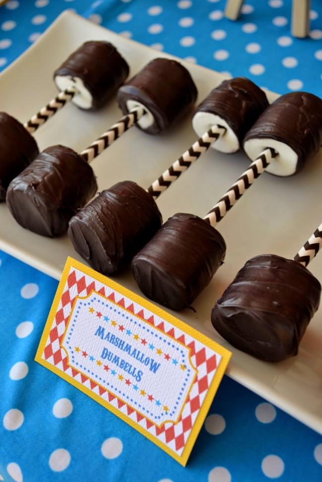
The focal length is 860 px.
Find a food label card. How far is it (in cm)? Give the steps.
Location: (132, 357)
Endpoints: (56, 293), (203, 418)
Size in pixels = √((203 − 56)² + (418 − 293)²) = 193 px
Physical size ≈ 8.5 cm
Depth = focal length × physical size ÷ size in pixels = 860 × 8.5 ÷ 193 = 37.9 cm
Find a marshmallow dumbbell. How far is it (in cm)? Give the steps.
Location: (159, 184)
Endpoints: (96, 269), (242, 79)
Size in pixels = √((242 − 96)² + (269 − 79)²) = 240 px
Physical size ≈ 11.6 cm
Depth = focal length × physical size ÷ size in pixels = 860 × 11.6 ÷ 240 = 41.6 cm
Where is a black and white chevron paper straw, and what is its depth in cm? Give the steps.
Location: (240, 187)
Endpoints: (208, 222), (273, 149)
Size in pixels = √((273 − 208)² + (222 − 149)²) = 98 px
Physical size ≈ 4.9 cm
Depth = focal length × physical size ÷ size in pixels = 860 × 4.9 ÷ 98 = 43.0 cm
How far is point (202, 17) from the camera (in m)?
0.58
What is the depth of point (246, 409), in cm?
38.6
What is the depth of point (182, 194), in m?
0.46
